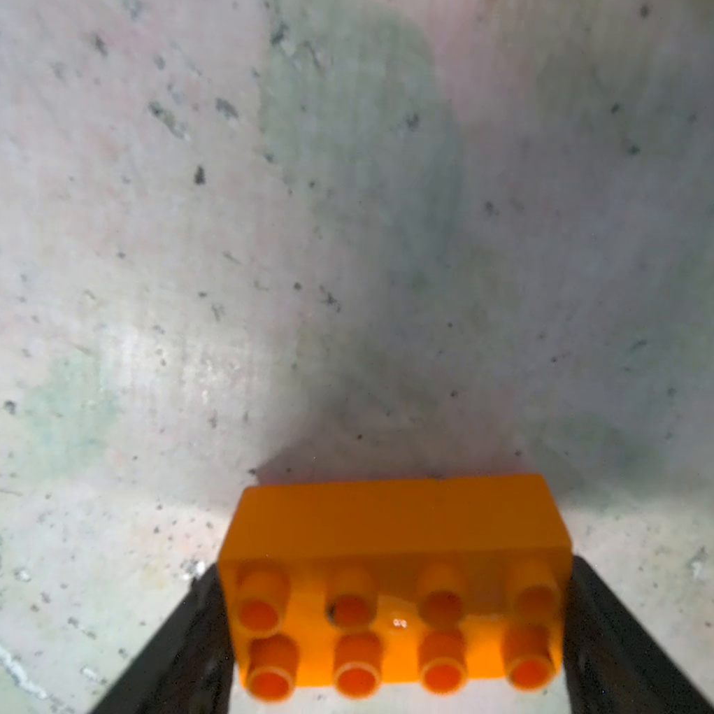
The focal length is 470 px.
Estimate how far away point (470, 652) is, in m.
0.087
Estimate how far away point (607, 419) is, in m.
0.099
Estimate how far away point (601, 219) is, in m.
0.084
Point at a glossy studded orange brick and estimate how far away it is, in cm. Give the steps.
Pixel: (386, 581)
Opposite edges: (225, 596), (568, 581)
Size in pixels = √((568 - 225)² + (596 - 581)²) = 343 px
Physical size ≈ 6.0 cm
Distance = focal length · physical size / size in pixels = 470 · 6.0 / 343 = 8.2 cm
